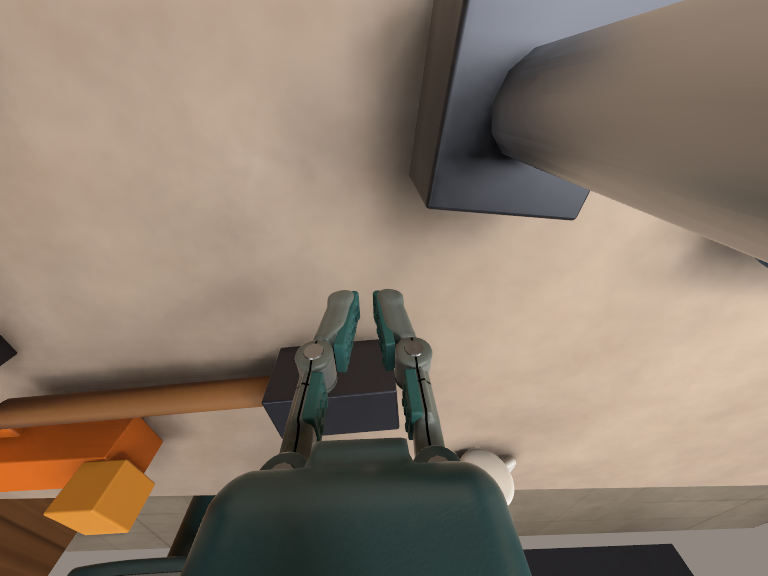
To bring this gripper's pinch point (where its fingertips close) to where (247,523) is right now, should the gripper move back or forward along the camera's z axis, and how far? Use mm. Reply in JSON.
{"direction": "back", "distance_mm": 74}

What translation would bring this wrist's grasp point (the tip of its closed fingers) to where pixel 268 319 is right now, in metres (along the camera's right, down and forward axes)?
(-0.087, 0.013, 0.105)

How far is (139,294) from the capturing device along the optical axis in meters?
0.205

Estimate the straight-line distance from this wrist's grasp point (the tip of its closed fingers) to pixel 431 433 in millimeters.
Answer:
56

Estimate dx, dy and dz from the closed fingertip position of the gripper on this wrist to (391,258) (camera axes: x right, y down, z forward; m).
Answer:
(0.013, -0.035, 0.078)

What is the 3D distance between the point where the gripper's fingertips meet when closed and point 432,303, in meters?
0.114

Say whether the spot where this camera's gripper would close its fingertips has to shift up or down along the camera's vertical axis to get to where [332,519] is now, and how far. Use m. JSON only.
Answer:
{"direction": "down", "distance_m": 0.026}

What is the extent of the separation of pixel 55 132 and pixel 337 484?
0.225 m

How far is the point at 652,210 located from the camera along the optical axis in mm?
49

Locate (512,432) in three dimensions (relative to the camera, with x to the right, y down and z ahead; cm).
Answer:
(16.5, 18.6, 35.0)

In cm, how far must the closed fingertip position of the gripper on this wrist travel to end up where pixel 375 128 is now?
10.6

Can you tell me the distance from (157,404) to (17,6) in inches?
9.68

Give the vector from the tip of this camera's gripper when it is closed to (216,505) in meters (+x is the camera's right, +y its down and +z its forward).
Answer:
(-0.022, 0.025, -0.071)

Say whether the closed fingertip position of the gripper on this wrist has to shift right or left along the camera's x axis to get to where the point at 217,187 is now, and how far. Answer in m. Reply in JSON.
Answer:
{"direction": "left", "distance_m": 0.093}

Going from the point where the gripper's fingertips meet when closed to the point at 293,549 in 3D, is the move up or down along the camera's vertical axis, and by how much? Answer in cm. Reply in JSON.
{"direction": "down", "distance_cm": 2.8}

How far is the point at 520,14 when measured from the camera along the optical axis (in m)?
0.083

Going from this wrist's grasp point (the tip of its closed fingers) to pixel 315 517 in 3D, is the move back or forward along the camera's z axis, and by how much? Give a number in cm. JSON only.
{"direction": "back", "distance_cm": 7.3}

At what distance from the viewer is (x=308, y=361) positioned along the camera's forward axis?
8.9 centimetres

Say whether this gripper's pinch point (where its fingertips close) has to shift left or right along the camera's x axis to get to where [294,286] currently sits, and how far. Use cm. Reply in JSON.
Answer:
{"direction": "left", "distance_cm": 6.0}

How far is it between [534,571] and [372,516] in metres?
5.208
